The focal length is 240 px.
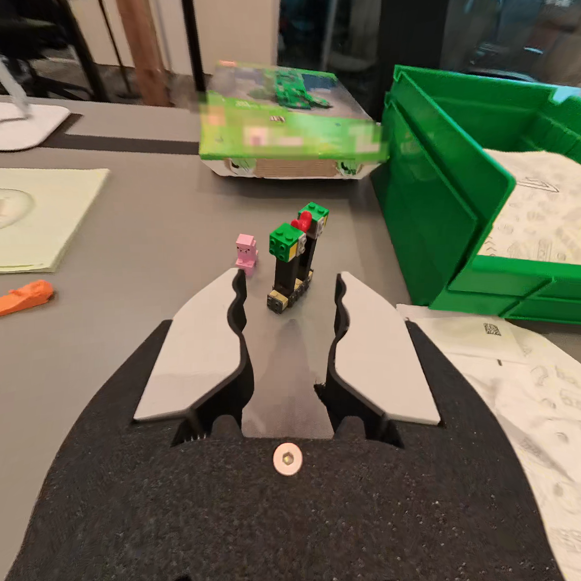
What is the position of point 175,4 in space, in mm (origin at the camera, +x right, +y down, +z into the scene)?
(-1156, -2867, 2448)

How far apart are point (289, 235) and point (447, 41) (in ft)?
12.042

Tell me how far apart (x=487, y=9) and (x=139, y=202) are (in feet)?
12.505

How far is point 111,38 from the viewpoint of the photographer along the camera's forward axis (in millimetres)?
2002

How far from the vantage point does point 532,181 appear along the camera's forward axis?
23.5cm

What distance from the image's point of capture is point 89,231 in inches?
9.93

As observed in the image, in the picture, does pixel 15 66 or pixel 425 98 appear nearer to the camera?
pixel 425 98

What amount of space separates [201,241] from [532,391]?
0.996 ft

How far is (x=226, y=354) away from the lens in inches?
3.04

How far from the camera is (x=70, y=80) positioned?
2351 millimetres

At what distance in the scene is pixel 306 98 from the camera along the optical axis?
35.0 centimetres

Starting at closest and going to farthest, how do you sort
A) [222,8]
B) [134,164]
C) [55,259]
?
[55,259] < [134,164] < [222,8]

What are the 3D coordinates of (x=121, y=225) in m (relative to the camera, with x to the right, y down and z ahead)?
(-0.183, -0.070, 0.263)

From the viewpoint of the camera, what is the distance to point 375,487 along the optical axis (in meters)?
0.045

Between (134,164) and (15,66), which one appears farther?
(15,66)

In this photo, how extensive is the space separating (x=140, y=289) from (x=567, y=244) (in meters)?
0.362

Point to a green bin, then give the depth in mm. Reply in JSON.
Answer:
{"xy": [456, 188], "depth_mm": 176}

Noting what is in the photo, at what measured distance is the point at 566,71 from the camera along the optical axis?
2.484 m

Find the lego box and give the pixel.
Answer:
(289, 126)
